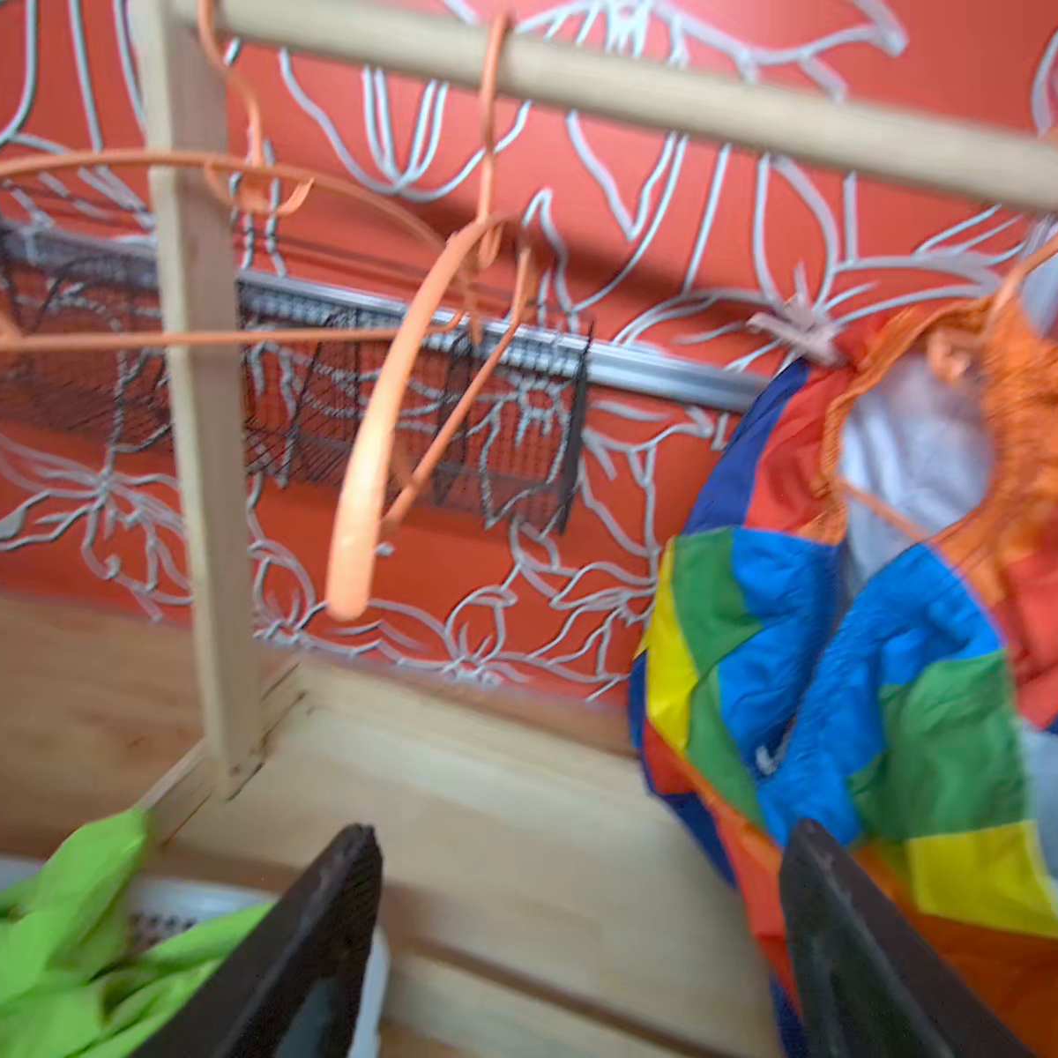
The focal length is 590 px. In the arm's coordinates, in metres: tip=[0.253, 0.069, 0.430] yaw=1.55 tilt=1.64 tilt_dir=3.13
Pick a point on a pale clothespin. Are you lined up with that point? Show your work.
Pale clothespin: pixel (820, 332)
Going straight down, the gripper lands: below the picture
Error right in the picture ≈ 0.155 m
Error up in the picture ≈ 0.363 m
Picture right, in the arm's axes = (cos(yaw), sin(yaw)) = (cos(1.55), sin(1.55)) = (0.021, 1.000)
Picture up, in the arm's axes = (-sin(yaw), cos(yaw)) = (-1.000, 0.021)
Move = error right * picture right + error up * picture up = 0.155 * (0.021, 1.000) + 0.363 * (-1.000, 0.021) = (-0.360, 0.163) m
Target = tip + move = (0.253, 0.069) + (-0.360, 0.163) = (-0.107, 0.232) m
Distance to move = sqrt((-0.360)^2 + 0.163^2) = 0.395 m
Lined up (within 0.02 m)? 0.395 >= 0.02, so no
